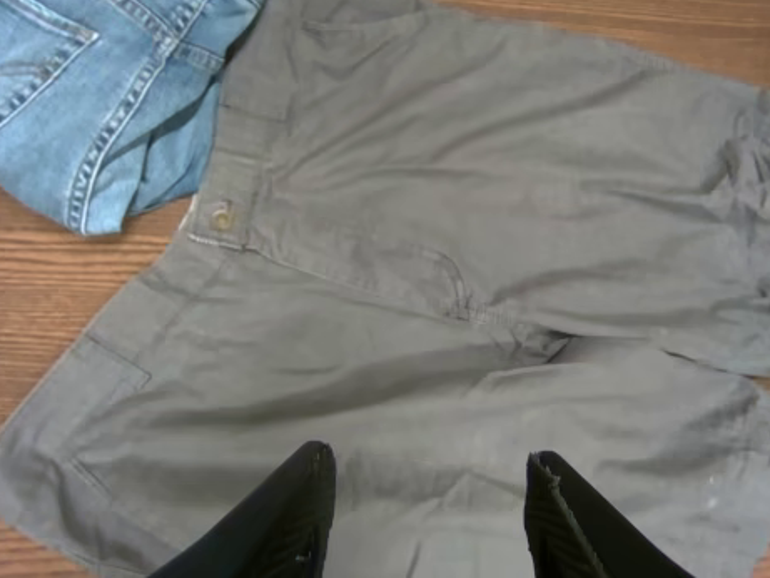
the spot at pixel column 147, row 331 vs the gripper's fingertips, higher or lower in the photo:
Higher.
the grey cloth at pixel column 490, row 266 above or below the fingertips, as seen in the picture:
Above.
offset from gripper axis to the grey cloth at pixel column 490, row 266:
1.7 in right and 4.1 in down.
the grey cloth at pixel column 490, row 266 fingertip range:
13.0 in.
